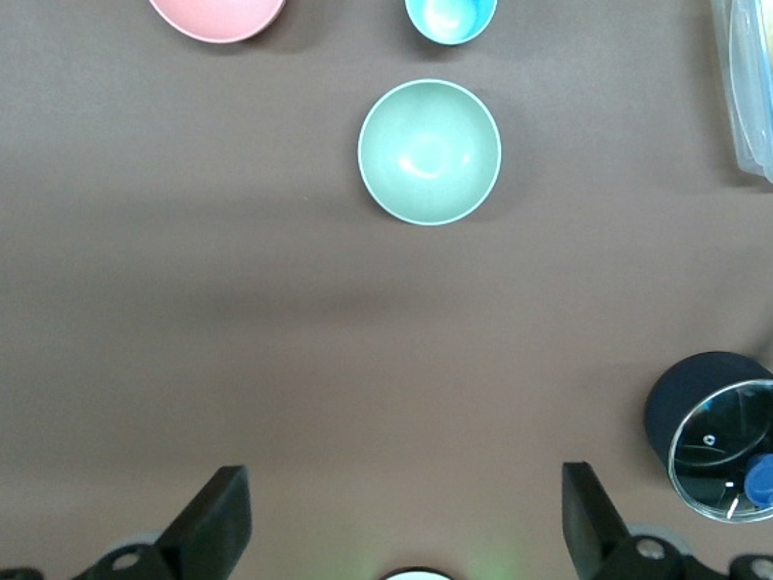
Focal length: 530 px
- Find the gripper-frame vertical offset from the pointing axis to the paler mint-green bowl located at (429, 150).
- up by 14 cm
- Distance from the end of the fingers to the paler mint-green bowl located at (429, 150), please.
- about 43 cm
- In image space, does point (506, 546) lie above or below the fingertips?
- below
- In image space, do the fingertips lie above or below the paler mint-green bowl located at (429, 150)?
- below
